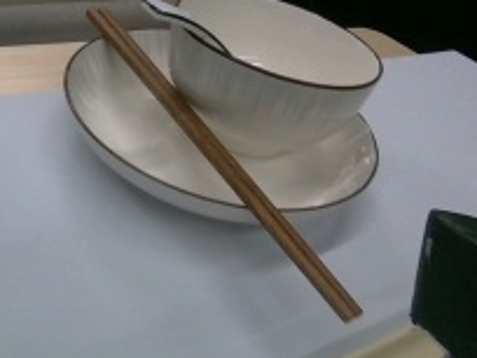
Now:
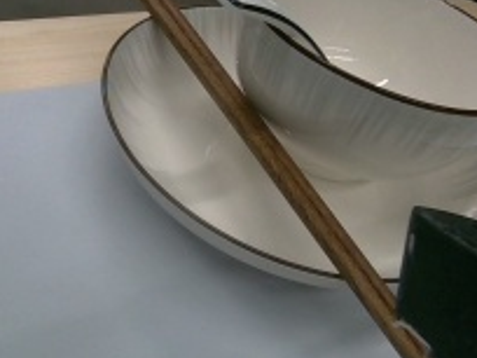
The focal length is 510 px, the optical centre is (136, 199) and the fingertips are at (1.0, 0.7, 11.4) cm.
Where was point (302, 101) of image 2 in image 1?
[214, 87]
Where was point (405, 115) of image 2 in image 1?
[286, 91]
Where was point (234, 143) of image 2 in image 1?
[173, 131]
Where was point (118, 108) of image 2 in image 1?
[78, 103]
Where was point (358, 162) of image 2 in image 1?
[261, 133]
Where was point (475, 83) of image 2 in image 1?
[338, 67]
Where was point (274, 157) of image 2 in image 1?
[196, 129]
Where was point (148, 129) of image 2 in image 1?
[104, 121]
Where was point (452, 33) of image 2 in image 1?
[322, 36]
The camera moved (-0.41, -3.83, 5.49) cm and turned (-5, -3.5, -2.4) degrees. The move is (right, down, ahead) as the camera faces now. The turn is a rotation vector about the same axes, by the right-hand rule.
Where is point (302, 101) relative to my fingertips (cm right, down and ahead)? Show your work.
In image 1: (214, 87)
Lens distortion: small
Corrected for the turn = (214, 87) rotated by (5, 3.5, 2.4) degrees = (254, 42)
Disparity in y = 42 - 101 = -59 px
Pixels from centre = 42 - 199 = -157 px
Depth = (focal length * move down - pixels from centre * move ahead) / disparity = (510 * (-3.83) - (-157) * 5.49) / (-59) = (-1953.3 - (-861.93)) / (-59) = -1091.37 / (-59) = 18.5 cm
Right of the camera = (x - centre x) * depth / focal length = (302 - 136) * 18.5 / 510 = 6.0 cm
Down from the camera = (y - centre y) * depth / focal length = (101 - 199) * 18.5 / 510 = -3.6 cm
From the fingertips = (right, down, depth) - fingertips = (6.0, -3.6, 18.5) - (1.0, 0.7, 11.4) = (5.0, -4.3, 7.1) cm
Would the fingertips close on that exact spot? no
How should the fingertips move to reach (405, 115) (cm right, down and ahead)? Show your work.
In image 1: (286, 91)
Lens distortion: small
Corrected for the turn = (286, 91) rotated by (5, 3.5, 2.4) degrees = (330, 48)
Disparity in x = 330 - 405 = -75 px
Pixels from centre = 330 - 136 = 194 px
Depth = (focal length * move right - pixels from centre * move ahead) / disparity = (510 * (-0.41) - 194 * 5.49) / (-75) = (-209.1 - 1065.06) / (-75) = -1274.16 / (-75) = 17.0 cm
Right of the camera = (x - centre x) * depth / focal length = (405 - 136) * 17.0 / 510 = 9.0 cm
Down from the camera = (y - centre y) * depth / focal length = (115 - 199) * 17.0 / 510 = -2.8 cm
From the fingertips = (right, down, depth) - fingertips = (9.0, -2.8, 17.0) - (1.0, 0.7, 11.4) = (8.0, -3.5, 5.6) cm
Would the fingertips close on that exact spot? no
